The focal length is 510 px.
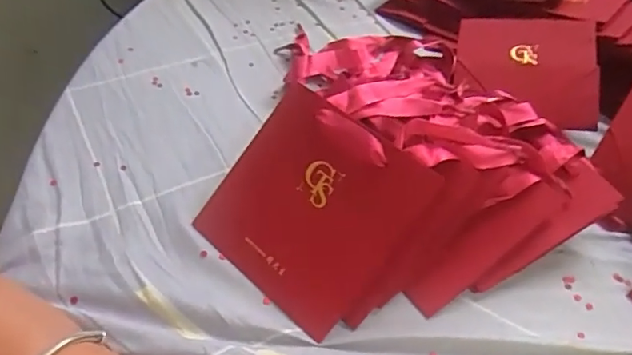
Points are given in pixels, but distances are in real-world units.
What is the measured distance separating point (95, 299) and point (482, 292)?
27.9cm

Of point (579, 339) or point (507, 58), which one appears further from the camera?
point (507, 58)

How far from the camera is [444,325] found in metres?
0.356

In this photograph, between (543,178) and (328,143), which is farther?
(543,178)

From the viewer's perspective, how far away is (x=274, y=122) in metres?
0.392

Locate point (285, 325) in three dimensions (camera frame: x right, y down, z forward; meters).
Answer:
(-0.021, 0.101, 0.344)

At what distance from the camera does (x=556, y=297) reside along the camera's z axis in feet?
1.291

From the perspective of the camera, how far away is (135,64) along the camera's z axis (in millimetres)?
552

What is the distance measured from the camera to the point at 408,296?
36.4cm

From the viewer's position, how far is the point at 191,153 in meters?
0.454

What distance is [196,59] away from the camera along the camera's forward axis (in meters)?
0.562

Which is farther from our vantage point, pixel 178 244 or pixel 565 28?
pixel 565 28

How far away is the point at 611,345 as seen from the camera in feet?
1.185

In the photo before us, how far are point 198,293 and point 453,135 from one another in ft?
0.699

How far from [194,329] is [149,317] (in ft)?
0.103

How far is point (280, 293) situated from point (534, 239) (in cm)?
19.7

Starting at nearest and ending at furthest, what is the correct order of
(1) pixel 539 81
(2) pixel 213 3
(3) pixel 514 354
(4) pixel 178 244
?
(3) pixel 514 354 < (4) pixel 178 244 < (1) pixel 539 81 < (2) pixel 213 3

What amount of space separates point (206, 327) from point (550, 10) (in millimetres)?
525

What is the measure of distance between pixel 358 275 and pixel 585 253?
0.207 metres

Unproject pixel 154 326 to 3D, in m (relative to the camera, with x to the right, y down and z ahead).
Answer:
(-0.108, 0.100, 0.337)

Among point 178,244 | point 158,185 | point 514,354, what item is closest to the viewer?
point 514,354

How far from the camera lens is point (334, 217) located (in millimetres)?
357

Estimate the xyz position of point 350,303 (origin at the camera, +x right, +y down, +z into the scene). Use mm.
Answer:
(24, 87, 350)
